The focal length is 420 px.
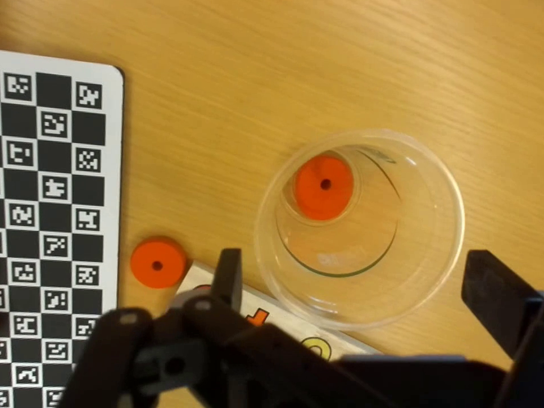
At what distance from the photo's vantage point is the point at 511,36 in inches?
10.57

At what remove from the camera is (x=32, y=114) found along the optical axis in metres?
0.253

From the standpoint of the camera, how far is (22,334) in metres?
0.288

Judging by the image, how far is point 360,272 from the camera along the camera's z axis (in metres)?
0.307

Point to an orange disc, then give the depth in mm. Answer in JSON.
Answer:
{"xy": [323, 187], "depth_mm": 279}

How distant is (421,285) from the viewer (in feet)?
1.028

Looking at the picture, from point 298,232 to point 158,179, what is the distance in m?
0.103

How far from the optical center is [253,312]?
29.6cm

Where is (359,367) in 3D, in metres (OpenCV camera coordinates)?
(0.019, 0.036, 0.092)

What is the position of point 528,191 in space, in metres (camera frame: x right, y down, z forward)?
(0.185, -0.009, 0.298)

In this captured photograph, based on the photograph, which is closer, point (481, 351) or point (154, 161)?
point (154, 161)

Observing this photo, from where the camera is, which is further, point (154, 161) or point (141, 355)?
point (154, 161)

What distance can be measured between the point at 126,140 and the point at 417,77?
19.5cm

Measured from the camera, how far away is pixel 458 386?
87mm

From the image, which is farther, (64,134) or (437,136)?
(437,136)

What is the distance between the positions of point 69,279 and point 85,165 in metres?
0.080

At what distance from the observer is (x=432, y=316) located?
1.056ft

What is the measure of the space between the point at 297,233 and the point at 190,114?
109 millimetres
